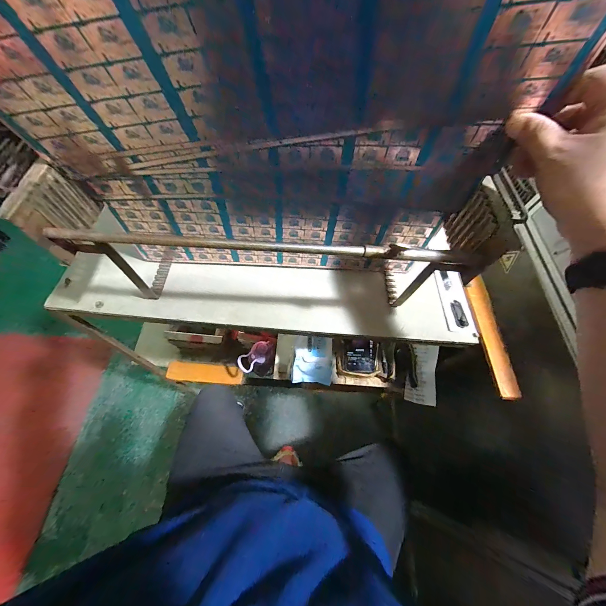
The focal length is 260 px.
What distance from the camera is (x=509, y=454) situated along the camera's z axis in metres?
0.54

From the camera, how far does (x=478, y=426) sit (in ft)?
1.99

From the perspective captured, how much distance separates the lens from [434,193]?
33.8cm

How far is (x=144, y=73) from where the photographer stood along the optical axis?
0.21m

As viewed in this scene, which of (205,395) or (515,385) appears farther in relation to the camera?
(205,395)

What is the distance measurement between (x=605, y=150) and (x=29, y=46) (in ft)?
1.47

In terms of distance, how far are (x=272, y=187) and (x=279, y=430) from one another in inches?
40.63

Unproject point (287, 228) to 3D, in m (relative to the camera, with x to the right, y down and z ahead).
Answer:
(-0.025, -0.121, 0.417)

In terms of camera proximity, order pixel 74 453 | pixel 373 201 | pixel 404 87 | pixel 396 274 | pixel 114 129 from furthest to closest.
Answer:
pixel 74 453
pixel 396 274
pixel 373 201
pixel 114 129
pixel 404 87

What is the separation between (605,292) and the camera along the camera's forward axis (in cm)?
19.4

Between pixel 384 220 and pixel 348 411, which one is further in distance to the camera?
pixel 348 411

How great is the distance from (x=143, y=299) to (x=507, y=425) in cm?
78.2

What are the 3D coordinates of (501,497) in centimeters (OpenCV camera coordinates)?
(40.8, 40.0, 52.5)

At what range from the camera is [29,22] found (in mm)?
186

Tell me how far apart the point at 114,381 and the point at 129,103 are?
4.199ft

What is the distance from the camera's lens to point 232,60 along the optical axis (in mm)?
208

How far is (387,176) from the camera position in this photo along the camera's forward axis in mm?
319

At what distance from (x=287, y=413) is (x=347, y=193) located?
101.8 centimetres

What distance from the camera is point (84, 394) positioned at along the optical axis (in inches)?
55.36

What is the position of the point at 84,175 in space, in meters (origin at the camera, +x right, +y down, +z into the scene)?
(-0.270, -0.157, 0.315)

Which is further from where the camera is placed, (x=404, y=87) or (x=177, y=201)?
(x=177, y=201)

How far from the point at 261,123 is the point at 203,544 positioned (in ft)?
1.35

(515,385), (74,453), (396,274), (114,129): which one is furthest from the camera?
(74,453)
